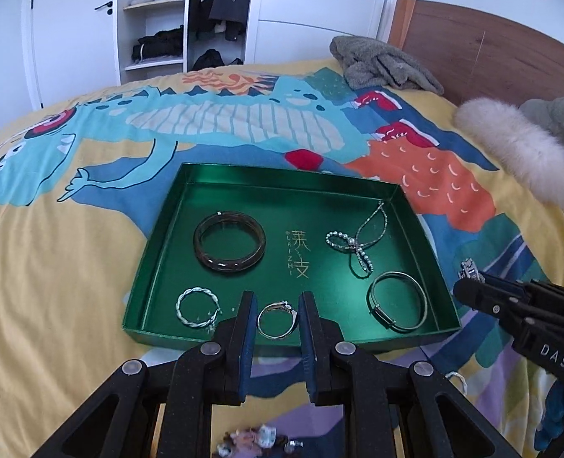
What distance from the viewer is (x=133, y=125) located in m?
0.43

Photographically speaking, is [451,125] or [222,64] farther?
[222,64]

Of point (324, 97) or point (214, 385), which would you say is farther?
point (324, 97)

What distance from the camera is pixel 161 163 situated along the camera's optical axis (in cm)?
34.9

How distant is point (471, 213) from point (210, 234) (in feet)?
1.19

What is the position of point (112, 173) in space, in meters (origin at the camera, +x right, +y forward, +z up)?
(-0.257, 0.324, 0.085)

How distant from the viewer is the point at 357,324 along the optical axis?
223mm

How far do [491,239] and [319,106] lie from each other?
49.5 centimetres

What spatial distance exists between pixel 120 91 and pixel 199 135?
52.3 cm

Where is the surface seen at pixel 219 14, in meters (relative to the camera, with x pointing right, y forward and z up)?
(-0.308, 0.941, 1.087)

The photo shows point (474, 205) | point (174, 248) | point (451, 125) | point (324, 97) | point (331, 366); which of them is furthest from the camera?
point (324, 97)

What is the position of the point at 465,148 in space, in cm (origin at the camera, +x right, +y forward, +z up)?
(34.4, 37.7, 15.1)

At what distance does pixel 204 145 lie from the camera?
388mm

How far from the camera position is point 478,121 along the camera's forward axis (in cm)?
37.2

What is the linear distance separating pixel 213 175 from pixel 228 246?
0.11 metres

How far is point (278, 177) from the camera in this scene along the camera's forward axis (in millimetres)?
329

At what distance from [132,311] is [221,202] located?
174mm

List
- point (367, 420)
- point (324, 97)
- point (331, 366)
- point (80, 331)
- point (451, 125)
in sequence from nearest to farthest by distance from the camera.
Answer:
point (367, 420) → point (331, 366) → point (80, 331) → point (451, 125) → point (324, 97)

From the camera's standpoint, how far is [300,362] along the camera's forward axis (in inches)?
7.68

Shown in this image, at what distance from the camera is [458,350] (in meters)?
0.20

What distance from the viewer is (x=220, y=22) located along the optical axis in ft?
3.57

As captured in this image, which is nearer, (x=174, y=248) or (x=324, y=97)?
(x=174, y=248)

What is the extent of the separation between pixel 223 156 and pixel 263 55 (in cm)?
112.5
